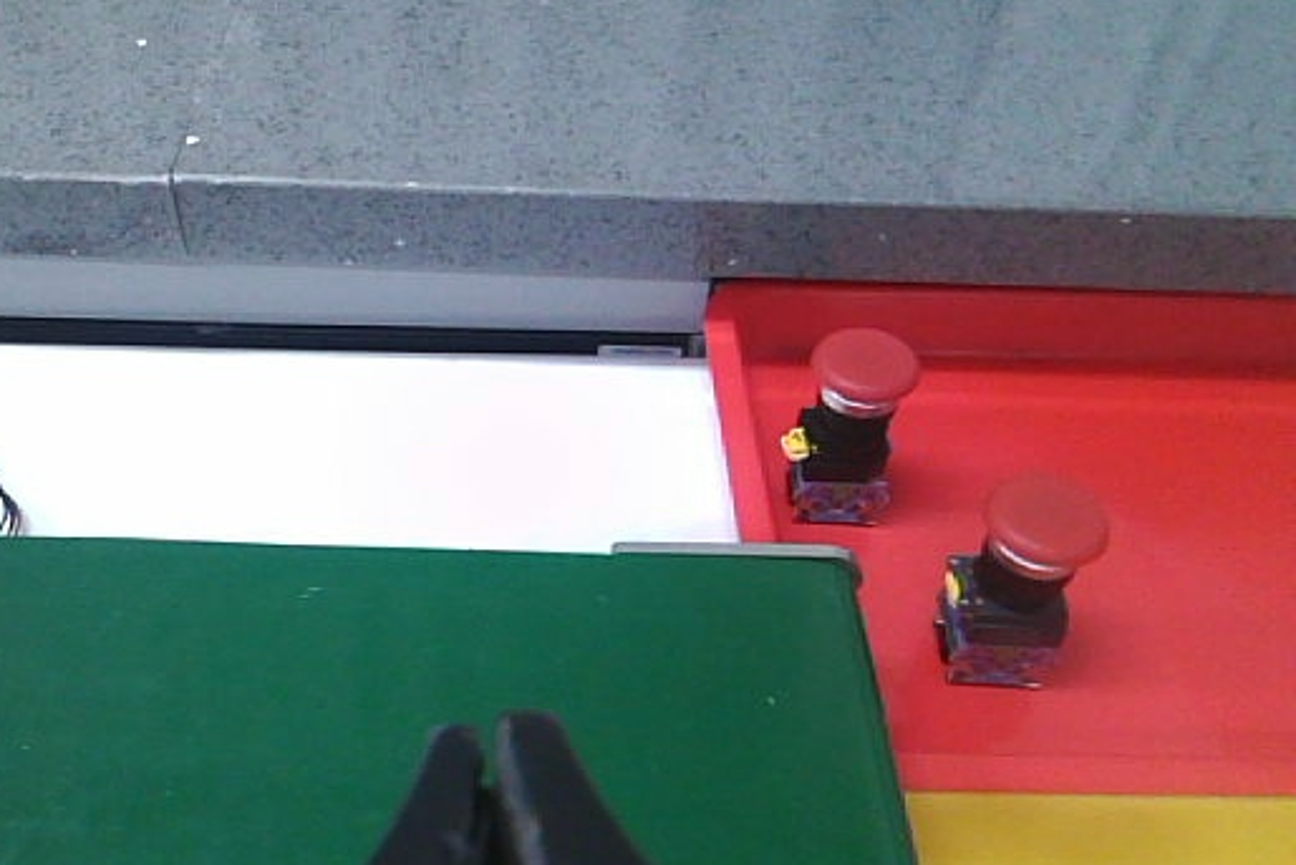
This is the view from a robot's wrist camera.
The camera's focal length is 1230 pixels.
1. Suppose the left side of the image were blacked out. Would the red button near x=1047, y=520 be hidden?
no
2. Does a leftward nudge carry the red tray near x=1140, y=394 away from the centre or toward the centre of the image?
toward the centre
